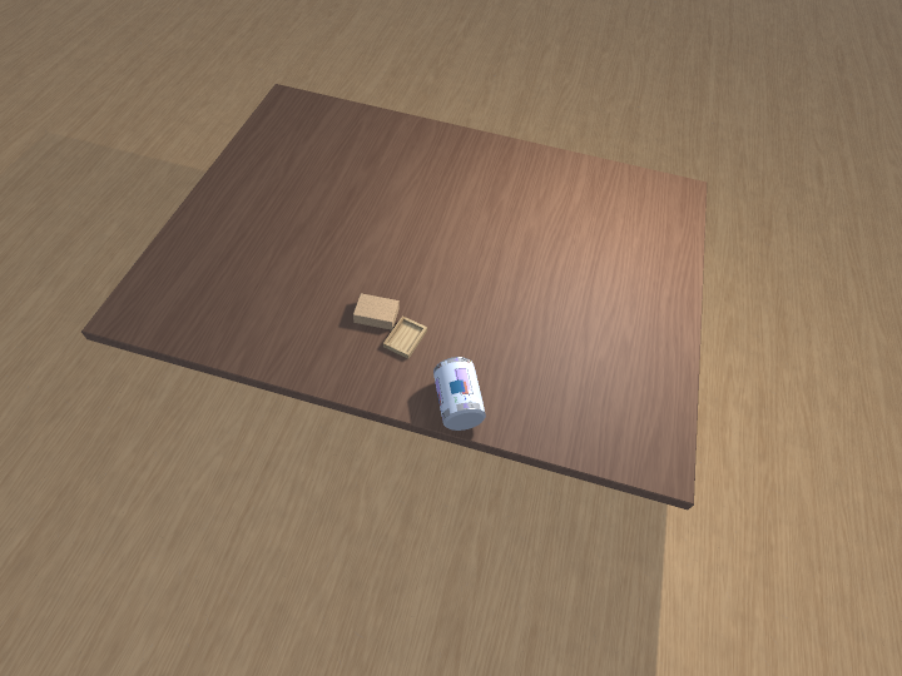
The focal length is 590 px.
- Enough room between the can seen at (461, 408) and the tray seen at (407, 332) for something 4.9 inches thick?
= no
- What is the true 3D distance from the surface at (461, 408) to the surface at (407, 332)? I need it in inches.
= 9.0
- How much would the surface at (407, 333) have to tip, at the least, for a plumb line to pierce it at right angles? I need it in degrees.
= 1
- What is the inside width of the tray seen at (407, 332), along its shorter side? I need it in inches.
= 1.8
